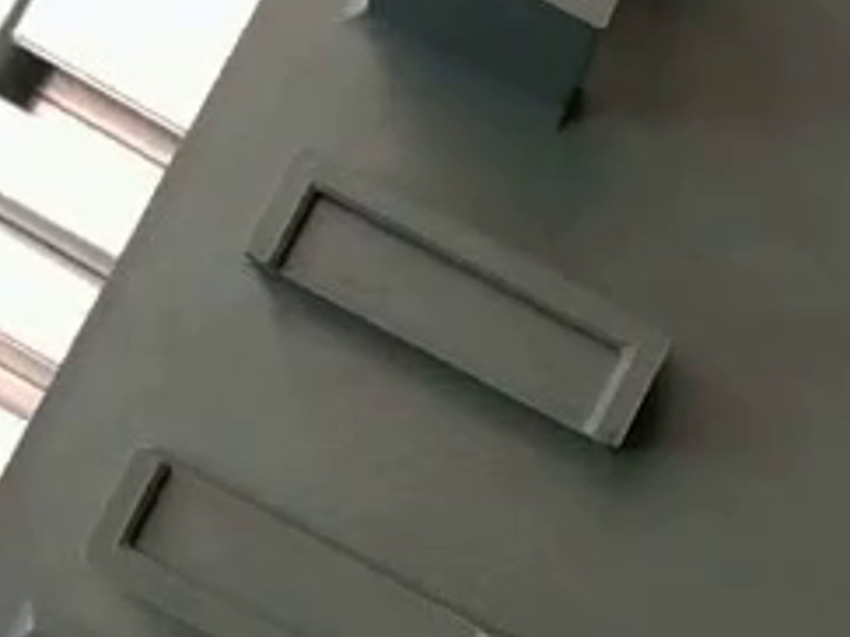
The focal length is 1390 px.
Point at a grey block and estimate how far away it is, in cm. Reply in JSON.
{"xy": [341, 239], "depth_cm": 19.2}
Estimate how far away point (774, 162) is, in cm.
20.2
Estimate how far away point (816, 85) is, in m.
0.203
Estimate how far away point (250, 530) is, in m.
0.190
